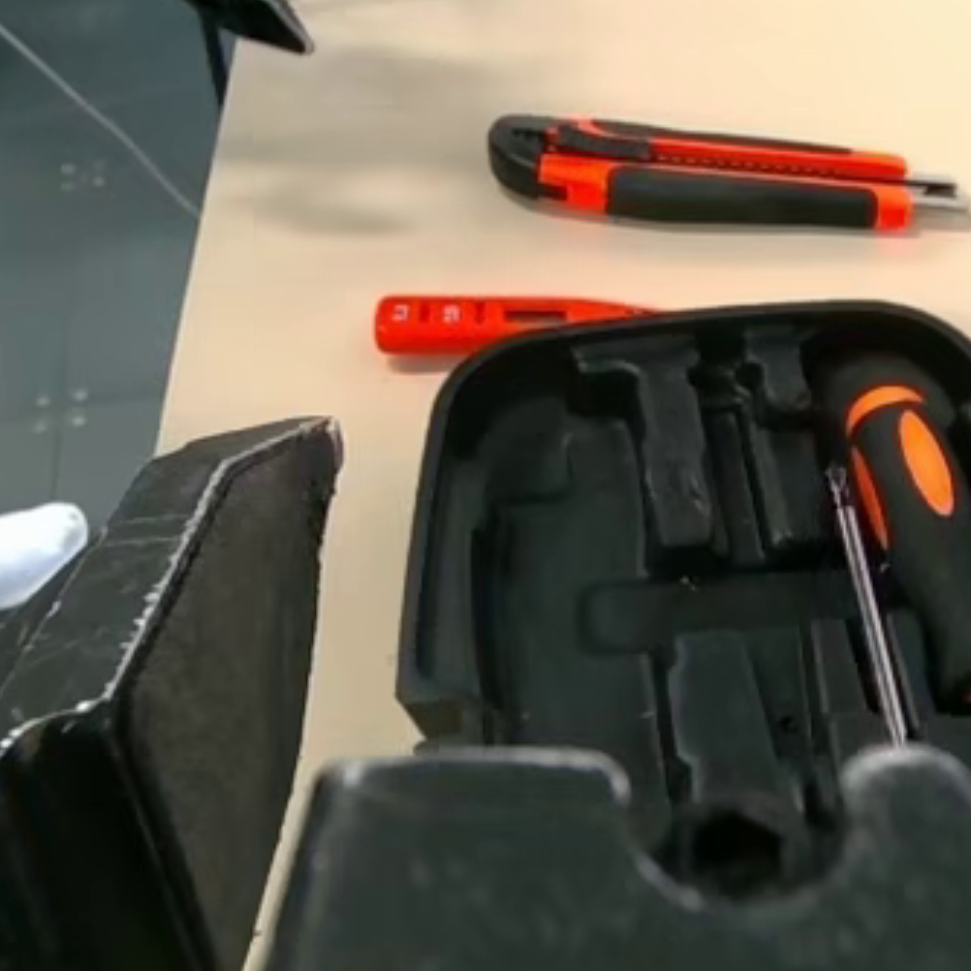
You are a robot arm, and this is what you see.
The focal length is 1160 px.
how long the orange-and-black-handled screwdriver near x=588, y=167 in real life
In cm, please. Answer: 15.4
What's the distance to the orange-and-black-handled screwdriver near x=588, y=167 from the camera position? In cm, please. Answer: 36.9
